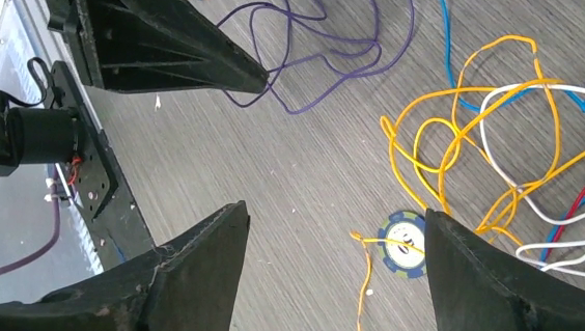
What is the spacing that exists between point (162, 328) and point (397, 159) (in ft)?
0.671

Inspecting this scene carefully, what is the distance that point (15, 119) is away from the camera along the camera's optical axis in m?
0.493

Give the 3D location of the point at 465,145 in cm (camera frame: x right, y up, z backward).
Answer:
(9.5, 1.1, -23.6)

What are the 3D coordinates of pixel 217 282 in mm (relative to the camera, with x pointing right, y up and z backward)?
(-19, -31, -120)

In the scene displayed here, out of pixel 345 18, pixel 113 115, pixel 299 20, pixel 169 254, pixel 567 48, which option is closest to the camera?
pixel 169 254

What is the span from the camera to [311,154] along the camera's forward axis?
313 mm

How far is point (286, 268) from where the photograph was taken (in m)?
0.335

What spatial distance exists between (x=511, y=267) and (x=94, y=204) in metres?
0.508

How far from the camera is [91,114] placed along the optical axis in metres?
0.540

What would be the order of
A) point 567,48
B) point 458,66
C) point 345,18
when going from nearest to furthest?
point 567,48 → point 458,66 → point 345,18

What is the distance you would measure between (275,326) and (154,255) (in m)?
0.264

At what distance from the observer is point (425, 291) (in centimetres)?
25.6

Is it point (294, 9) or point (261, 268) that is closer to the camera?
point (294, 9)

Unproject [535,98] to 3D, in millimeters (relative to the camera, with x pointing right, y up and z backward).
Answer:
(121, 34, -210)

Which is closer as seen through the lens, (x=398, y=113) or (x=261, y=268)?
(x=398, y=113)

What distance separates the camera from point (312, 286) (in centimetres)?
31.7

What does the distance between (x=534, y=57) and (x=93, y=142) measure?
1.509ft

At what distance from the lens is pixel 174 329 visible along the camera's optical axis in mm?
90

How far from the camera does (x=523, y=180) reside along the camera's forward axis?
21.6 cm

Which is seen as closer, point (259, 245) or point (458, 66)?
point (458, 66)

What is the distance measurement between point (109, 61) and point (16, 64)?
0.592 m

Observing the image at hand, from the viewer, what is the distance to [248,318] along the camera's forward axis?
367 mm

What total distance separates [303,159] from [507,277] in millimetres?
238
